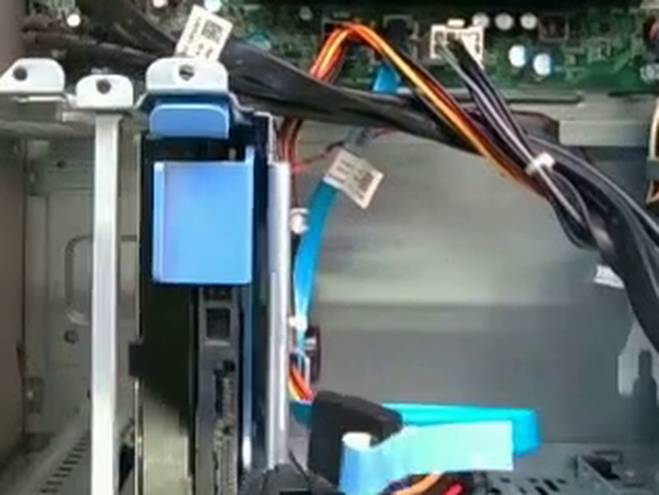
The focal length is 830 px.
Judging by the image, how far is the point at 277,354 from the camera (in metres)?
0.190

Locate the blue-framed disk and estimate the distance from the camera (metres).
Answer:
[202,219], 0.175 metres

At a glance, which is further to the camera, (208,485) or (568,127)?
(568,127)

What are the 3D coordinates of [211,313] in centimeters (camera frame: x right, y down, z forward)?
(-2.7, 1.4, 18.3)

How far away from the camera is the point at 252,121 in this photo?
18.5 centimetres

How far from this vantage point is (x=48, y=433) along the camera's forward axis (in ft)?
1.071

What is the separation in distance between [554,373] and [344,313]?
0.289ft

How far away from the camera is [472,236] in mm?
340

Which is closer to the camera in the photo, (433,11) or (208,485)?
(208,485)

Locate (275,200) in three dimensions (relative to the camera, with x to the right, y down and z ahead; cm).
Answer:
(-1.2, -1.1, 18.7)

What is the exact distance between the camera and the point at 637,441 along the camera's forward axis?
350mm

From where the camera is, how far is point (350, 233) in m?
0.337

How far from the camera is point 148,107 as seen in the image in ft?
0.578

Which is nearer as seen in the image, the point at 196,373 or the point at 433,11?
the point at 196,373

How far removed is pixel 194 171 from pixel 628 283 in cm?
13.2

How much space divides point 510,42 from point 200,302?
188 millimetres

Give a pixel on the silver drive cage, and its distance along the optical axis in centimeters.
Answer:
(107, 300), 17.8 centimeters

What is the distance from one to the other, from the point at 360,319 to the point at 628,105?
0.135 meters

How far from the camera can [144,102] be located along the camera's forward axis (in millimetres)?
175
